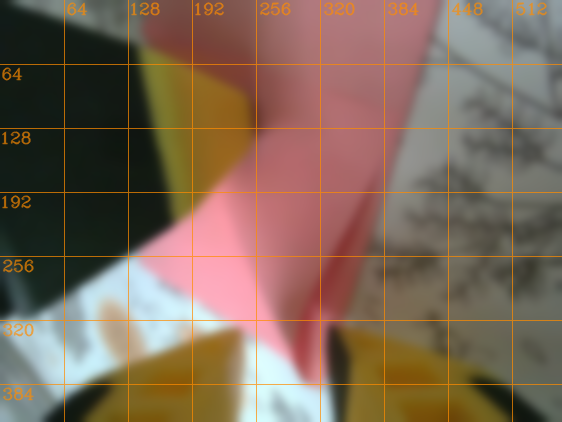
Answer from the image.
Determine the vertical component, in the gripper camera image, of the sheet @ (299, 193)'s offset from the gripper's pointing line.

up: 3.3 cm

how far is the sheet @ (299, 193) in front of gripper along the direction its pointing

2.4 cm

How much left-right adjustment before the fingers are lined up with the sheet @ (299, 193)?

right: 0.4 cm

